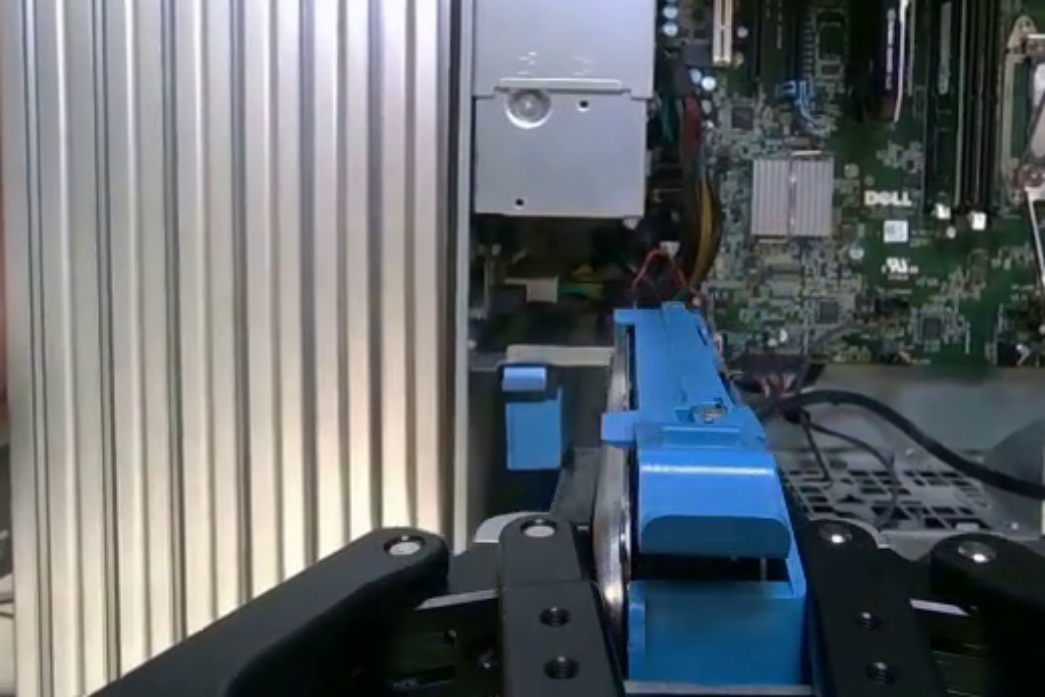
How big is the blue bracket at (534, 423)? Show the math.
True span: about 4.1 cm
Endpoints: (530, 364), (538, 469)
Span in pixels = sqrt((538 - 530)^2 + (469 - 364)^2) = 105 px
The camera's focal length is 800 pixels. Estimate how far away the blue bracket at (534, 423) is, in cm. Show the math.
Distance = focal length * true span / span in pixels = 800 * 4.1 / 105 = 31.2 cm
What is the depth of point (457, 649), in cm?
10.0
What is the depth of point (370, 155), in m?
0.471
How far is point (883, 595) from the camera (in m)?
0.091
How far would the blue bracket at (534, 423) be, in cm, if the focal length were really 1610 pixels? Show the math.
Distance = focal length * true span / span in pixels = 1610 * 4.1 / 105 = 62.9 cm
